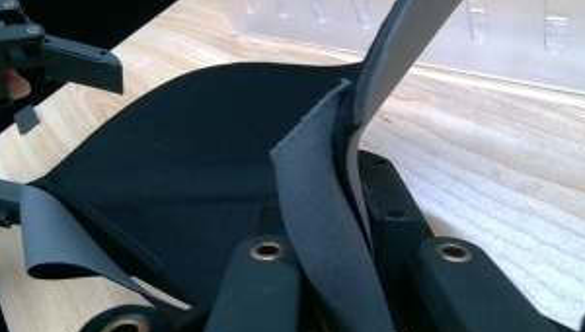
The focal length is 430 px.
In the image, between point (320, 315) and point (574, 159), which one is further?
point (574, 159)

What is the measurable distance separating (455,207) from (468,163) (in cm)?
2.9

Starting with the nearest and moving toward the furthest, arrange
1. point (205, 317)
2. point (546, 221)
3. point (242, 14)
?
point (205, 317)
point (546, 221)
point (242, 14)

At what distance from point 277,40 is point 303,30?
0.037 m

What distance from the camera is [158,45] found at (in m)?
0.437

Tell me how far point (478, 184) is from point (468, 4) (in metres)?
0.097

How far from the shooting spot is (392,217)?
79mm

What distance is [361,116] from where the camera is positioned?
7.1 cm

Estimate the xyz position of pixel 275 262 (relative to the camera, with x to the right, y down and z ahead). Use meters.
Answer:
(-0.003, 0.017, 0.073)

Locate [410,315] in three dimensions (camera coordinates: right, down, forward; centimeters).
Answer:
(2.2, 2.7, 7.6)

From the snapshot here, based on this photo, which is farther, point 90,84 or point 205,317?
point 90,84

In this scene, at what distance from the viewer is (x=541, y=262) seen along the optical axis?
18.0 cm

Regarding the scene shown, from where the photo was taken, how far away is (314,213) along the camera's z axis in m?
0.068

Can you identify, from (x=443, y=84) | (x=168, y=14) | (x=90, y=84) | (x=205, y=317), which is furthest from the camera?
(x=168, y=14)

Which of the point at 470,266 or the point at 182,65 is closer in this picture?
the point at 470,266

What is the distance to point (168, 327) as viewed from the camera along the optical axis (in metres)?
0.061

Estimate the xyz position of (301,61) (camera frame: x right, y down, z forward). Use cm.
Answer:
(0.7, -8.2, 33.5)

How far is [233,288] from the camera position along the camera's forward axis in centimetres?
6.7

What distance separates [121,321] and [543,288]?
0.571 feet

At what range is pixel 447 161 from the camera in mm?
229

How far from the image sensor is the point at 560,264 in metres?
0.177
